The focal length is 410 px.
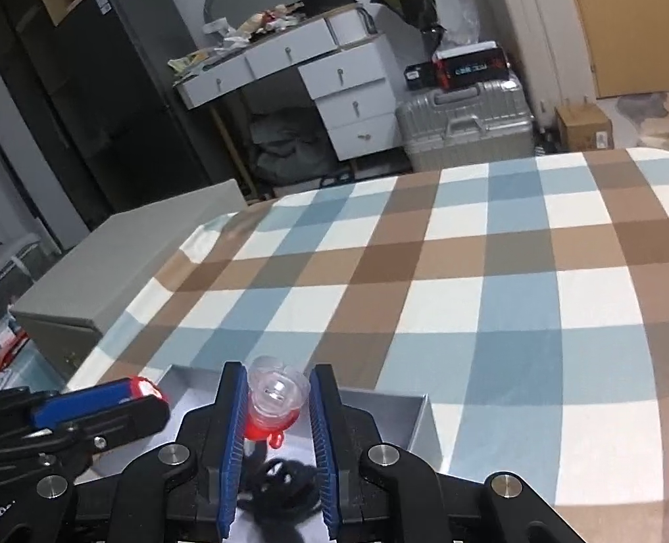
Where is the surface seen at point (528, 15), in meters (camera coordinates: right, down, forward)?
(0.733, -0.903, 1.125)

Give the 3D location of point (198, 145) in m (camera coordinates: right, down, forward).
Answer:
(-0.683, -0.652, 1.930)

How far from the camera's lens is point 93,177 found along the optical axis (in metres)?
2.287

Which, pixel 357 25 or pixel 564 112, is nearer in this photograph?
pixel 564 112

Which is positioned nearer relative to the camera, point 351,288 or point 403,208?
point 351,288

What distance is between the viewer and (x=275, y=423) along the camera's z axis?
0.397ft

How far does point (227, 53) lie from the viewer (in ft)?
5.175

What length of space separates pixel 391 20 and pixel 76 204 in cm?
242.2

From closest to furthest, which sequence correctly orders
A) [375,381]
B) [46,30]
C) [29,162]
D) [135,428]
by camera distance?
1. [135,428]
2. [375,381]
3. [46,30]
4. [29,162]

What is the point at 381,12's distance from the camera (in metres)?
1.626

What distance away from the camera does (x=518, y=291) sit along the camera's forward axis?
296 mm

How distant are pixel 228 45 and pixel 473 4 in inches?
46.24

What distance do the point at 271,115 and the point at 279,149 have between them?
0.744 ft

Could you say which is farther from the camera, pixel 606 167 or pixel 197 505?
pixel 606 167

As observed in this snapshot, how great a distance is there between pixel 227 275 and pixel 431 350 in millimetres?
298

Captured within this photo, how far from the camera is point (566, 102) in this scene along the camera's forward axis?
1.278m

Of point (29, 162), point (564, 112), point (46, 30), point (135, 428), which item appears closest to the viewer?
point (135, 428)

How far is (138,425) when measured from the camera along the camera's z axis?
155mm

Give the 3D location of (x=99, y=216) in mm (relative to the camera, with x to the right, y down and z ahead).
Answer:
(-1658, -396, 2514)

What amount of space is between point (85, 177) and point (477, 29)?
2480 mm

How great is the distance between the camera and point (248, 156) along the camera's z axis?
6.815 ft

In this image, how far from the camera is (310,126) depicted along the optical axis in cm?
192.1

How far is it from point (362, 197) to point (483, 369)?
13.13 inches
